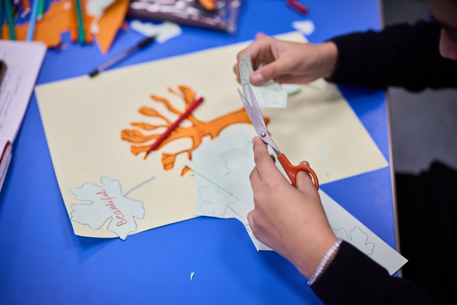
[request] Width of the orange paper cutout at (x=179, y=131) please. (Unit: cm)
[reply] Around 9.9 cm
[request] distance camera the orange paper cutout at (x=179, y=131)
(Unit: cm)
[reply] Around 44.9 cm
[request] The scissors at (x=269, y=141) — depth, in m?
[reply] Around 0.377 m
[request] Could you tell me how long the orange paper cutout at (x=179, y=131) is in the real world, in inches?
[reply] Around 7.0 in
